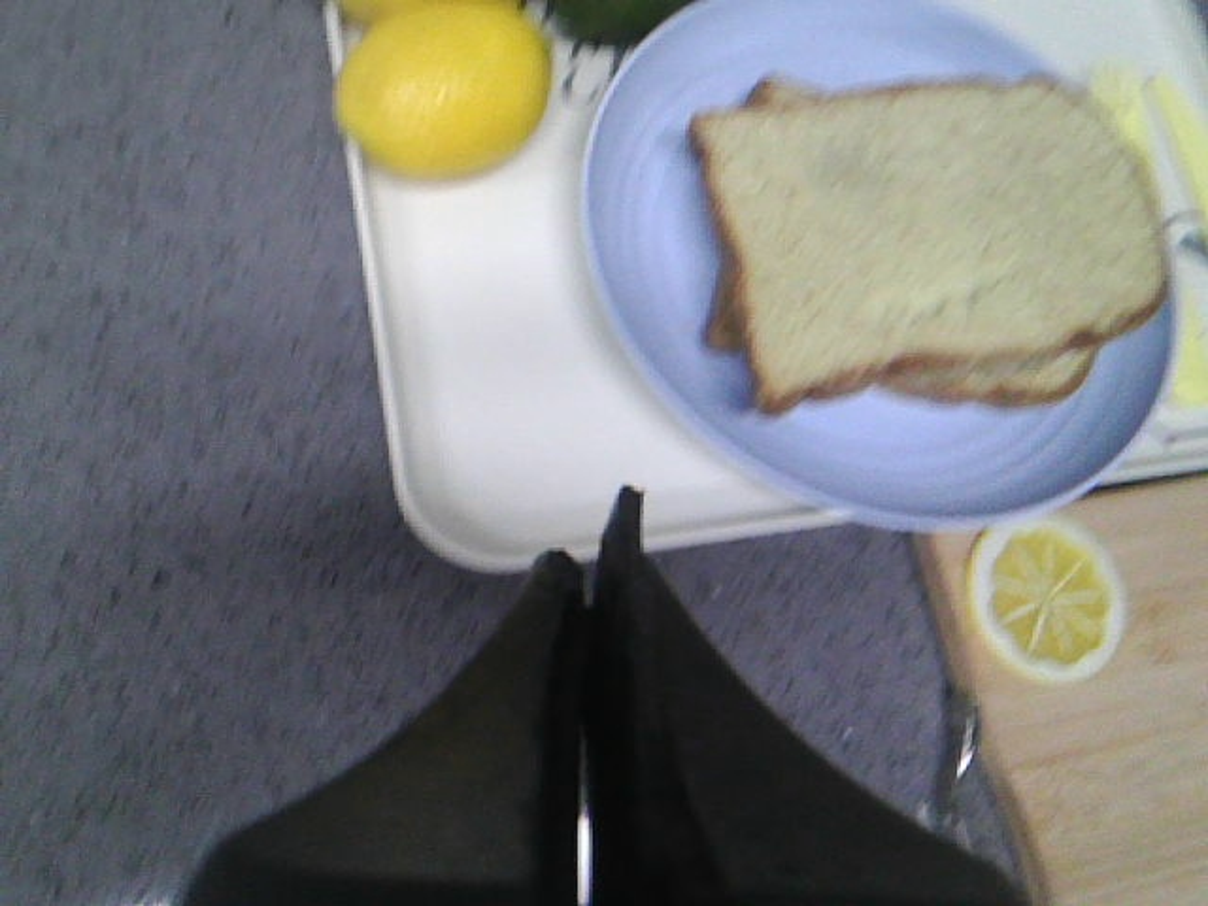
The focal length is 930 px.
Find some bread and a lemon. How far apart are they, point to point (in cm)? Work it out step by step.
Bread: at (967, 225), depth ≈ 29.4 cm
Lemon: at (442, 93), depth ≈ 28.5 cm
Gap across the image ≈ 16.8 cm
Depth gap = 29.4 - 28.5 = 0.9 cm
Straight-line distance = √(gap across the image² + depth gap²) = √(16.8² + 0.9²) = 16.8 cm
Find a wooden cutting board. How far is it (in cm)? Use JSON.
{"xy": [1097, 763], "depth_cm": 30.0}
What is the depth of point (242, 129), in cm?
32.1
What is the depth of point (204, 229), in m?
0.309
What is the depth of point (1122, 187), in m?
0.299
